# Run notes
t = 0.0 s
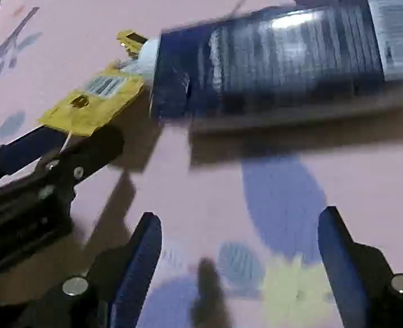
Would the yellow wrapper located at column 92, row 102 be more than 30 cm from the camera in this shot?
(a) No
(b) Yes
(a) No
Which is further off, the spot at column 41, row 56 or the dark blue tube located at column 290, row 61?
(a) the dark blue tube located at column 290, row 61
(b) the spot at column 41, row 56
(b) the spot at column 41, row 56
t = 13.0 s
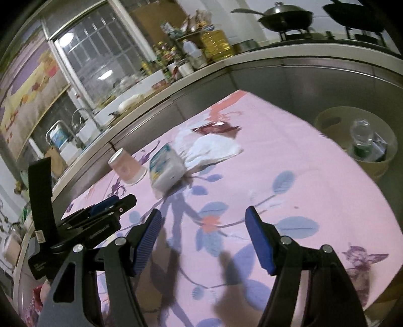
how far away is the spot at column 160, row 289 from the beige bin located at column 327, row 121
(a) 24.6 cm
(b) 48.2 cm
(b) 48.2 cm
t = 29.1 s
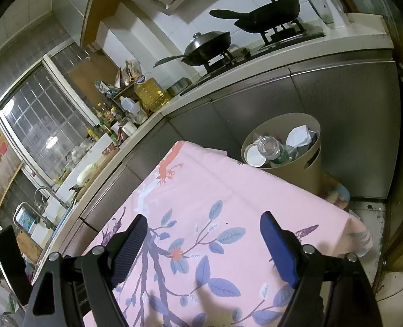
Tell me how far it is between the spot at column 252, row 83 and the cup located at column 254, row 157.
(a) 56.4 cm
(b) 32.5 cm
(b) 32.5 cm
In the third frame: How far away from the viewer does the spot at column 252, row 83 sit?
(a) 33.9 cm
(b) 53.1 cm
(b) 53.1 cm
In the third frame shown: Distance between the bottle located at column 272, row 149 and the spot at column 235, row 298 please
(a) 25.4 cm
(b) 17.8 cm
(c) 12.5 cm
(a) 25.4 cm
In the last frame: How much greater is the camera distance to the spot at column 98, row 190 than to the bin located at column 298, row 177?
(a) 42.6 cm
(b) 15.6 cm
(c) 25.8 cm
(a) 42.6 cm
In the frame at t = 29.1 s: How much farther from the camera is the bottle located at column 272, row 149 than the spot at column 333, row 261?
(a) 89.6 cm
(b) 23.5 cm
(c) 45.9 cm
(b) 23.5 cm
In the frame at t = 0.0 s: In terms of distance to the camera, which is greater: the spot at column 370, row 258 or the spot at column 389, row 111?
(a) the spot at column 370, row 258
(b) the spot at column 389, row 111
(b) the spot at column 389, row 111
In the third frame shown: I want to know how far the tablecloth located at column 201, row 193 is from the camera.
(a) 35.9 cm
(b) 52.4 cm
(a) 35.9 cm
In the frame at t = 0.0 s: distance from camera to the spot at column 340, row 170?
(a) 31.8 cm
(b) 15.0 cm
(b) 15.0 cm
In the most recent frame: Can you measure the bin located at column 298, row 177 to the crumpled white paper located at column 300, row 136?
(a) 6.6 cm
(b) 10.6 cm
(b) 10.6 cm
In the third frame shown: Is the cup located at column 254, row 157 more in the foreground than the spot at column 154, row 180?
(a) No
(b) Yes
(b) Yes
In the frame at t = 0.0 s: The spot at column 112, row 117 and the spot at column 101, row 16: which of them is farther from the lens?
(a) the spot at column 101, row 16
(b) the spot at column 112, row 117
(a) the spot at column 101, row 16
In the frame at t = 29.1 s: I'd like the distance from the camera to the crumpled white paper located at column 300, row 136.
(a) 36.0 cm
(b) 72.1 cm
(a) 36.0 cm
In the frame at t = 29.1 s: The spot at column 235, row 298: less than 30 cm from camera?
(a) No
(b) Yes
(b) Yes
